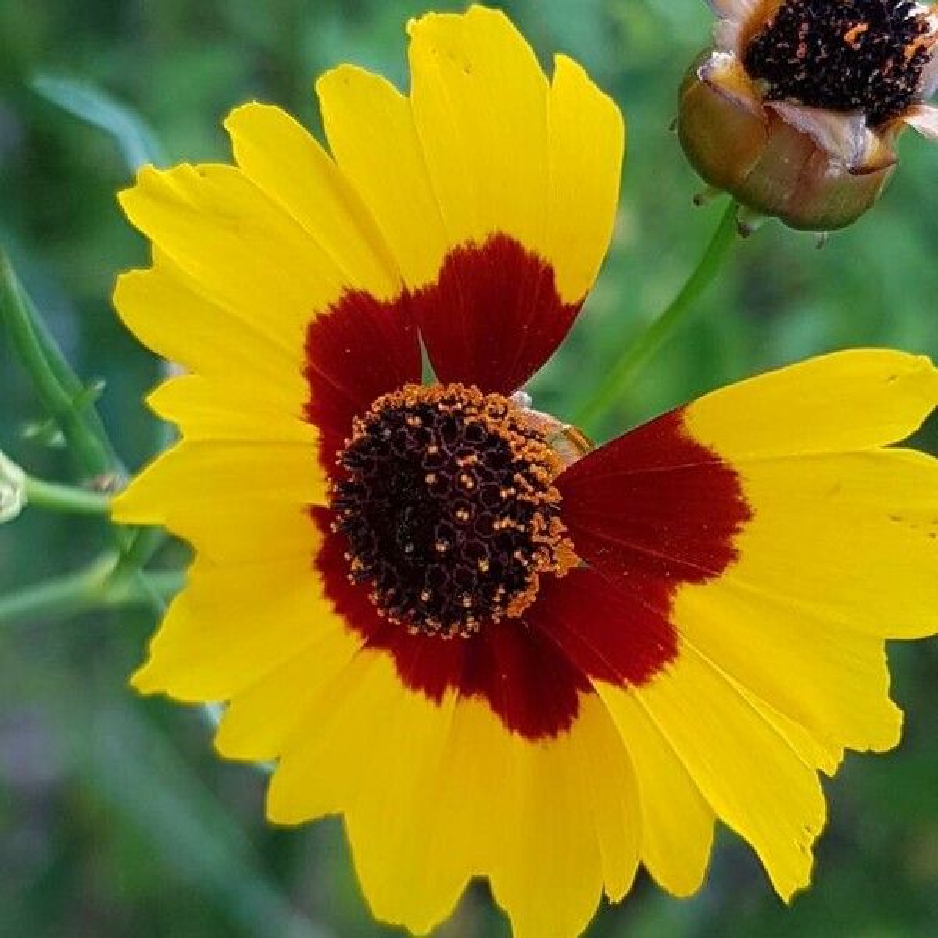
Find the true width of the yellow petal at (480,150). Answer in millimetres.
11 millimetres
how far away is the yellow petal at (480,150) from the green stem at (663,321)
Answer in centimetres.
1.0 centimetres
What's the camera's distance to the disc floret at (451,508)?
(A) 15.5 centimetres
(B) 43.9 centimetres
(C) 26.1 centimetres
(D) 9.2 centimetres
(D) 9.2 centimetres
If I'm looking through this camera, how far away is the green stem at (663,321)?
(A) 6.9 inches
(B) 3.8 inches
(B) 3.8 inches
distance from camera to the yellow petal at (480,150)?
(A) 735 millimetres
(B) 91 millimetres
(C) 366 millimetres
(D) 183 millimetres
(B) 91 millimetres
